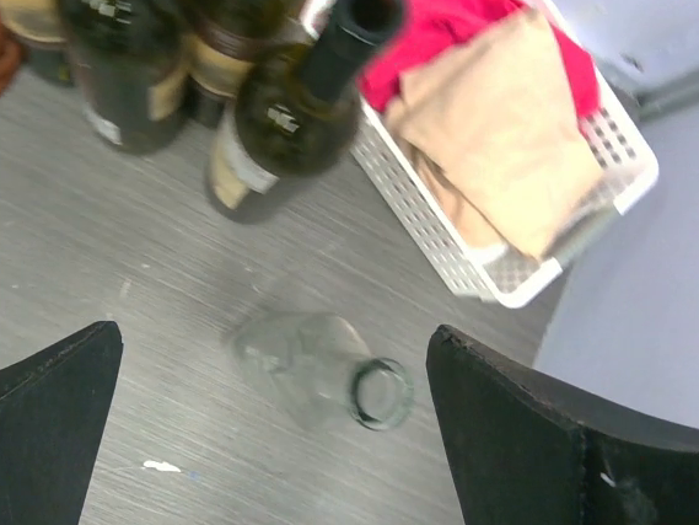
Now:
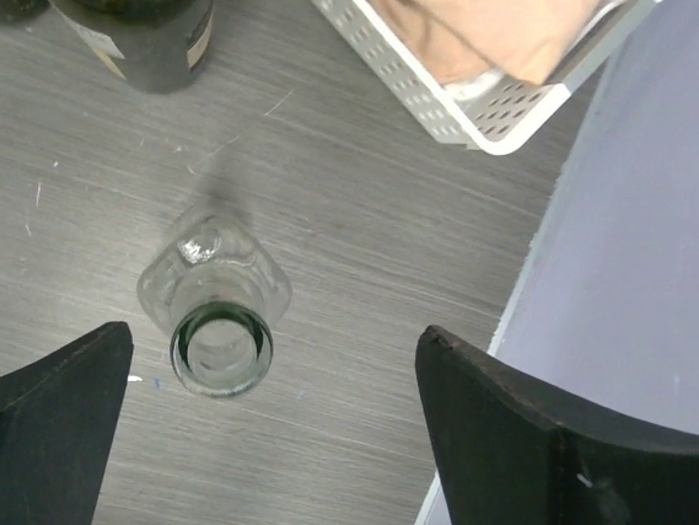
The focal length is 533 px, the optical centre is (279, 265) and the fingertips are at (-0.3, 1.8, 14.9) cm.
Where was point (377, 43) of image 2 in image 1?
[419, 210]
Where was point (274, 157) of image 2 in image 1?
[323, 287]
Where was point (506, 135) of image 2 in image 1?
[514, 291]
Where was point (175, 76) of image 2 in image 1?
[263, 212]
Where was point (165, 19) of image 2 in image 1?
[313, 171]
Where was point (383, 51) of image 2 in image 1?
[424, 216]
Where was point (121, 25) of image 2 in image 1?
[280, 169]
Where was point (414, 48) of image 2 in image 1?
[450, 218]
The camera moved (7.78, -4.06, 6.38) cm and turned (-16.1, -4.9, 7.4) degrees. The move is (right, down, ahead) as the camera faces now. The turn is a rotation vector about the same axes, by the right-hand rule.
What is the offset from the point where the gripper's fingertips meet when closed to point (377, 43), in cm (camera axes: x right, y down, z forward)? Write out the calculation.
In image 1: (419, 210)
Lens distortion: small
Corrected for the turn = (419, 210) rotated by (16.1, 4.9, -7.4) degrees = (463, 23)
Shift in x = 463 - 377 = 86 px
Pixels from centre = 463 - 279 = 184 px
Depth = (focal length × move right - pixels from centre × move ahead) / shift = (533 × 7.78 - 184 × 6.38) / 86 = (4146.74 - 1173.92) / 86 = 2972.82 / 86 = 34.6 cm
Right of the camera = (x - centre x) × depth / focal length = (377 - 279) × 34.6 / 533 = 6.4 cm
Down from the camera = (y - centre y) × depth / focal length = (43 - 265) × 34.6 / 533 = -14.4 cm
From the fingertips = (right, down, depth) - fingertips = (6.4, -14.4, 34.6) - (-0.3, 1.8, 14.9) = (6.7, -16.2, 19.7) cm
Between the fingers? no
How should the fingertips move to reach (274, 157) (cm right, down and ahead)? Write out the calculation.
In image 1: (323, 287)
Lens distortion: small
Corrected for the turn = (323, 287) rotated by (16.1, 4.9, -7.4) degrees = (364, 125)
Shift in x = 364 - 274 = 90 px
Pixels from centre = 364 - 279 = 85 px
Depth = (focal length × move right - pixels from centre × move ahead) / shift = (533 × 7.78 - 85 × 6.38) / 90 = (4146.74 - 542.3) / 90 = 3604.44 / 90 = 40.0 cm
Right of the camera = (x - centre x) × depth / focal length = (274 - 279) × 40.0 / 533 = -0.4 cm
Down from the camera = (y - centre y) × depth / focal length = (157 - 265) × 40.0 / 533 = -8.1 cm
From the fingertips = (right, down, depth) - fingertips = (-0.4, -8.1, 40.0) - (-0.3, 1.8, 14.9) = (-0.1, -9.9, 25.1) cm
Between the fingers? no
